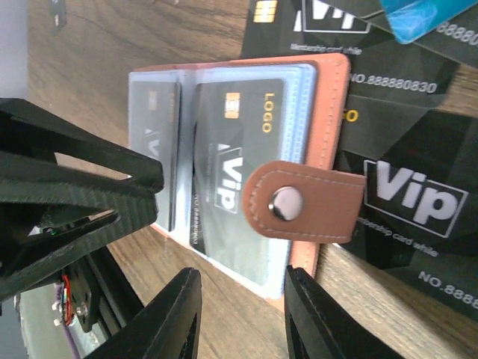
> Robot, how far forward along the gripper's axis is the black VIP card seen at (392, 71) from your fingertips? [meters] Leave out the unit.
0.025
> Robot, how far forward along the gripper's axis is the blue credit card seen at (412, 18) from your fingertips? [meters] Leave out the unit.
0.024
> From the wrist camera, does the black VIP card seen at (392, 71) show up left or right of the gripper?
right
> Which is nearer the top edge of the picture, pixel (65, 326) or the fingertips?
the fingertips
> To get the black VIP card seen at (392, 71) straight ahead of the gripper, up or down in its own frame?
up
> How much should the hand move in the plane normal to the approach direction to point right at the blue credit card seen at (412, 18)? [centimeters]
right 4.9 / up 7.8
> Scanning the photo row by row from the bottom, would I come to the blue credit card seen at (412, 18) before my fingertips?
no
